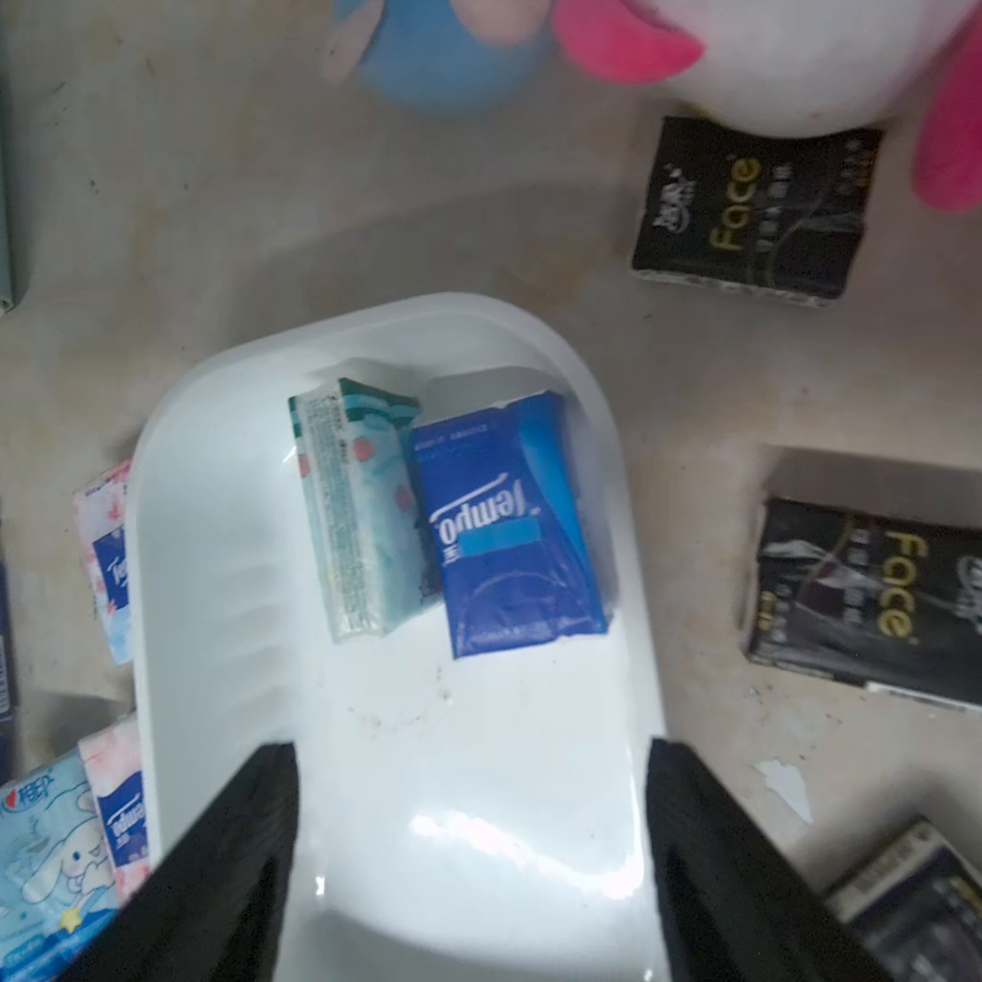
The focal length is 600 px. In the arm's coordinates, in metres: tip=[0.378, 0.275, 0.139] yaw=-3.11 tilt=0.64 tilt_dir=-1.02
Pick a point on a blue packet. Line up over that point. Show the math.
Blue packet: pixel (524, 596)
Spot straight below the gripper: (546, 655)
Gap right in the picture ≈ -0.006 m
Gap up in the picture ≈ 0.016 m
Picture right, in the arm's axes = (cos(yaw), sin(yaw)) = (cos(-3.11), sin(-3.11)) = (-1.000, -0.032)
Picture up, in the arm's axes = (-sin(yaw), cos(yaw)) = (0.032, -1.000)
Move = gap right · picture right + gap up · picture up = -0.006 · (-1.000, -0.032) + 0.016 · (0.032, -1.000) = (0.007, -0.016) m
Goal = tip + move = (0.378, 0.275) + (0.007, -0.016) = (0.385, 0.259) m
Distance to move = √(0.007² + (-0.016)²) = 0.017 m
Already lined up (within 0.02 m)? 0.017 < 0.02, so yes
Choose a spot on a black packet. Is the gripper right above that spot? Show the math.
Black packet: pixel (754, 205)
Spot straight below the gripper: (546, 655)
Gap right in the picture ≈ 0.059 m
Gap up in the picture ≈ 0.123 m
Picture right, in the arm's axes = (cos(yaw), sin(yaw)) = (cos(-3.11), sin(-3.11)) = (-1.000, -0.032)
Picture up, in the arm's axes = (-sin(yaw), cos(yaw)) = (0.032, -1.000)
Move = gap right · picture right + gap up · picture up = 0.059 · (-1.000, -0.032) + 0.123 · (0.032, -1.000) = (-0.055, -0.125) m
Goal = tip + move = (0.378, 0.275) + (-0.055, -0.125) = (0.323, 0.150) m
Distance to move = √((-0.055)² + (-0.125)²) = 0.137 m
Lined up (within 0.02 m)? 0.137 ≥ 0.02, so no
